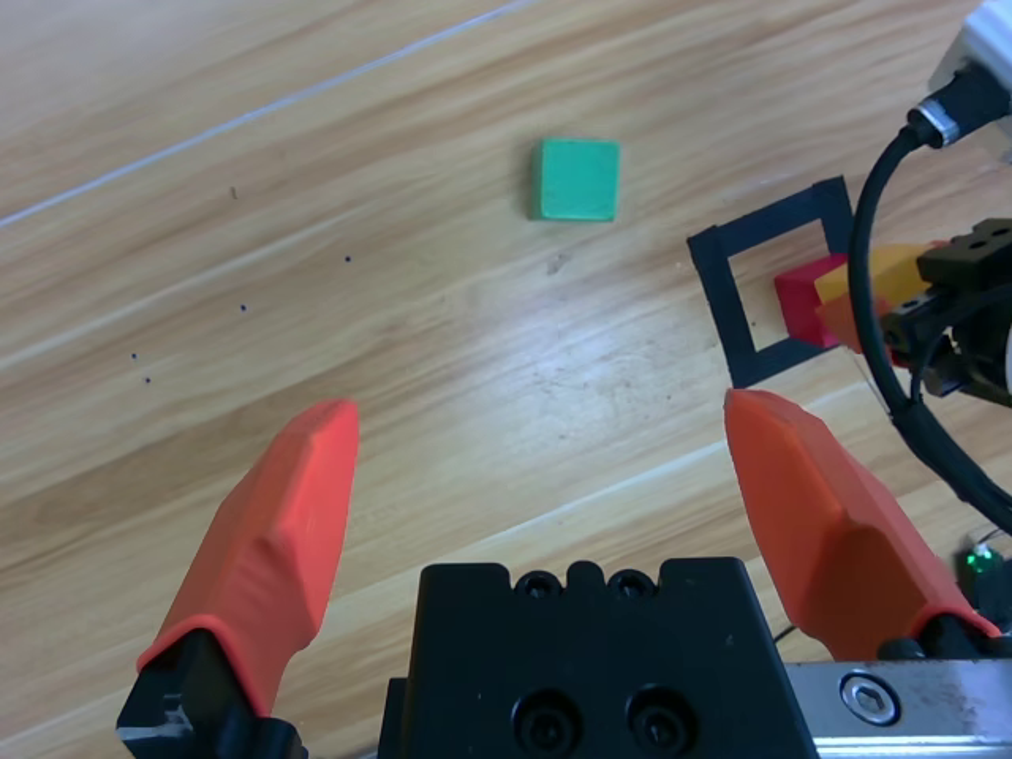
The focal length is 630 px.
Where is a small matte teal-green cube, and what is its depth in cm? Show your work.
Pixel: (574, 169)
Endpoints: (535, 179), (617, 179)
Apparent span = 617 - 535 = 82 px
Real span ≈ 4.3 cm
Depth = focal length · real span / apparent span = 630 · 4.3 / 82 = 33.0 cm
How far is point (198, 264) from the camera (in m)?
0.350
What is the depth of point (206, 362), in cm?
36.2
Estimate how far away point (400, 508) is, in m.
0.393
